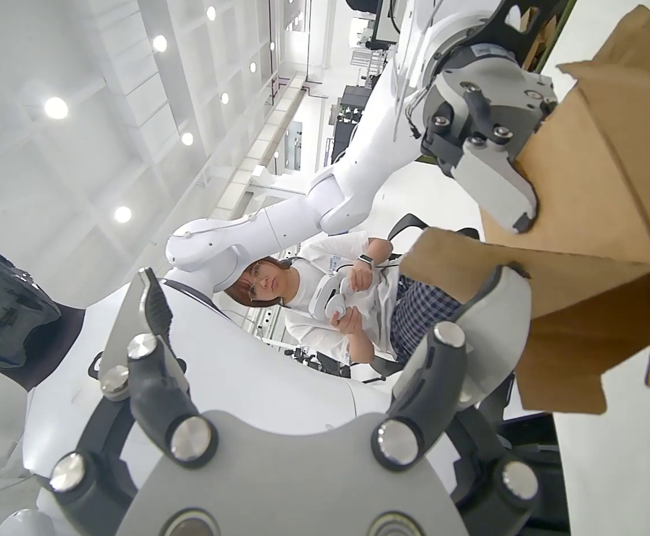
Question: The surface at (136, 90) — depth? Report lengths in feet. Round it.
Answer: 12

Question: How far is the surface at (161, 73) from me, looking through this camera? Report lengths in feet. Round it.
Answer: 13

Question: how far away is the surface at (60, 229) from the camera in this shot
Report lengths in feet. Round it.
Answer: 10

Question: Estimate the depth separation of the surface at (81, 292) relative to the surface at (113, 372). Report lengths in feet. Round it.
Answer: 11

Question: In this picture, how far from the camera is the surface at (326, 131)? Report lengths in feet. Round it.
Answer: 20

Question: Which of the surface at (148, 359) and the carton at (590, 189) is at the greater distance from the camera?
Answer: carton at (590, 189)

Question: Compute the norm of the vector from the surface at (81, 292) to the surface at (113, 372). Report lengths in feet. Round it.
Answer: 15

